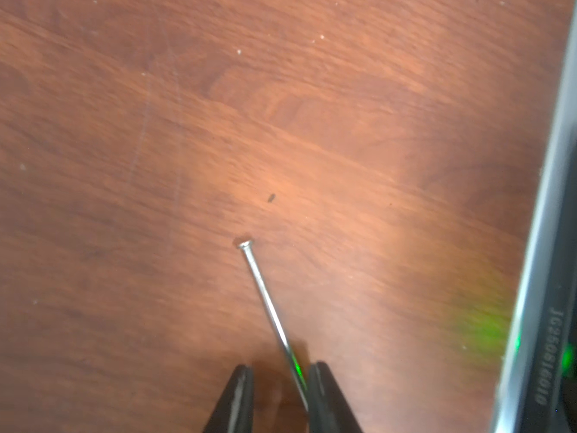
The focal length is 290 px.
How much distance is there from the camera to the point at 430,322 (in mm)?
112

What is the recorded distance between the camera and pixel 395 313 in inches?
4.37

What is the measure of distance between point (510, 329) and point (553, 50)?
4.61 inches

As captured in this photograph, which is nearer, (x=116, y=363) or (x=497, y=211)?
(x=116, y=363)

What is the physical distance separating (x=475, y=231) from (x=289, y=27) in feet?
0.35

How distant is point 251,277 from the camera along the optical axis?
0.11 m

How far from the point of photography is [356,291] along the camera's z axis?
0.361 ft

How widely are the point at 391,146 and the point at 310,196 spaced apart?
0.04 m

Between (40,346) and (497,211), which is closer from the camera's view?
(40,346)

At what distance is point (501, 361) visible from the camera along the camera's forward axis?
0.376 feet

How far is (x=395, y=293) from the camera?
11.2 cm

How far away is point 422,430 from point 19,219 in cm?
16.0

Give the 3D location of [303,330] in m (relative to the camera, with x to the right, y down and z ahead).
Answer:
(0.005, 0.039, 0.107)

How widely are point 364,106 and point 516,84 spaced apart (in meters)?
0.07

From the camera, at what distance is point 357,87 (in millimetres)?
118

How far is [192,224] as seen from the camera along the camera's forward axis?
4.16 inches

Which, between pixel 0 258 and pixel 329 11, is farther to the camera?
pixel 329 11

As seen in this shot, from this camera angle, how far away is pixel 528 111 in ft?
0.41

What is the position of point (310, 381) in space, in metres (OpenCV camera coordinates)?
(0.007, 0.048, 0.092)

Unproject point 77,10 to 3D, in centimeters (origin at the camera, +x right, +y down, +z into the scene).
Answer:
(-8.1, -7.4, 10.7)
